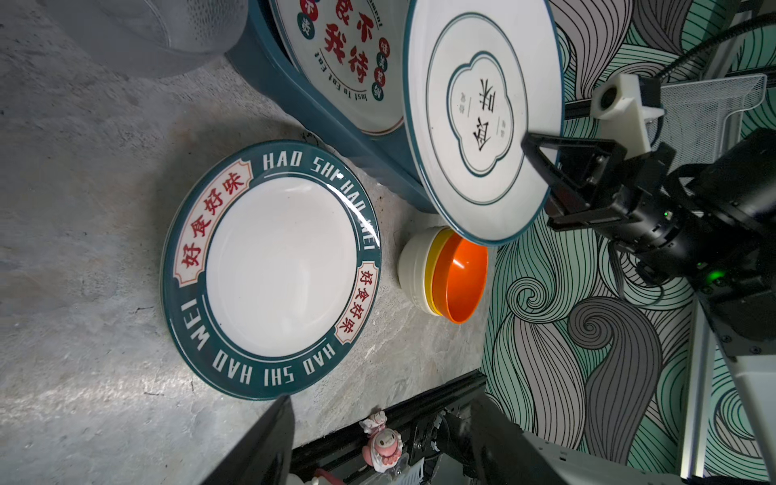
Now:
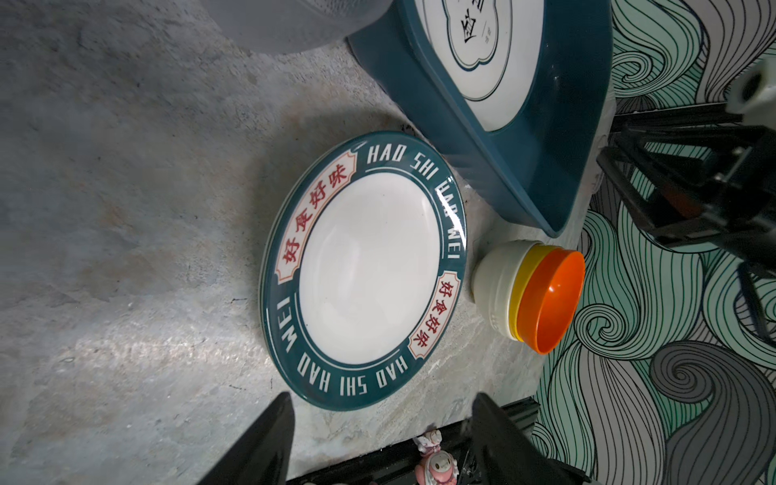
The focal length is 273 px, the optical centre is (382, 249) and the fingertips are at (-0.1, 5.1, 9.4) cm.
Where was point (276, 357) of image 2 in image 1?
[186, 356]
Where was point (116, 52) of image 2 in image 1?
out of view
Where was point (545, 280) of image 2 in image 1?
[448, 258]
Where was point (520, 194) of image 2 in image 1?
[418, 187]
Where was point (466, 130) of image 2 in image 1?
[349, 136]
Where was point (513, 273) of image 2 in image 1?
[425, 256]
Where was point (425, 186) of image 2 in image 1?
[330, 186]
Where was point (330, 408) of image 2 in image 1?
[255, 399]
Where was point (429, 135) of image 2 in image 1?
[327, 141]
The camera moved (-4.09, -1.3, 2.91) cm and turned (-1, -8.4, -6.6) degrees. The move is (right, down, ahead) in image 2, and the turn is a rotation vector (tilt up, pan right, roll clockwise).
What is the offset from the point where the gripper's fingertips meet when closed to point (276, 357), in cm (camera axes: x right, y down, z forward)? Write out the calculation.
In image 1: (186, 356)
Lens distortion: small
Without the rotation = (186, 356) rotated by (1, 8.4, 6.6) degrees = (233, 323)
Parallax in x = 233 - 276 = -43 px
Pixels from centre = 233 - 382 = -149 px
Depth = (focal length * move right - pixels from centre * move ahead) / parallax = (273 * (-4.09) - (-149) * 2.91) / (-43) = (-1116.57 - (-433.59)) / (-43) = -682.98 / (-43) = 15.9 cm
Right of the camera ≈ -6.2 cm
Down from the camera ≈ 5.9 cm
From the fingertips = (right, down, depth) - fingertips = (-6.2, 5.9, 15.9) - (-0.1, 5.1, 9.4) = (-6.1, 0.8, 6.5) cm
Between the fingers? no
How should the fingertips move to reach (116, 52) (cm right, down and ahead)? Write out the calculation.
In image 1: out of view, so can't triangulate
Depth by eye ≈ 11.6 cm
Right of the camera ≈ -11.3 cm
Down from the camera ≈ -7.9 cm
From the fingertips = (right, down, depth) - fingertips = (-11.3, -7.9, 11.6) - (-0.1, 5.1, 9.4) = (-11.2, -13.0, 2.2) cm
Between the fingers? no
